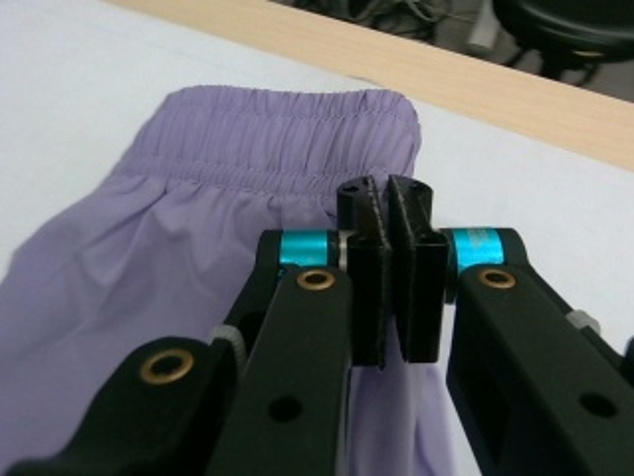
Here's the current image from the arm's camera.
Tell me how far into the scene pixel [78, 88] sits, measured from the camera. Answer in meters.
0.263
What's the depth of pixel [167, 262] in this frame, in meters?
0.187
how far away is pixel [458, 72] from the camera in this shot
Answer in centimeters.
26.9
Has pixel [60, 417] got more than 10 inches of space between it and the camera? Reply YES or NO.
NO
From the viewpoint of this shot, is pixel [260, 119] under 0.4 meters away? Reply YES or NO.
YES
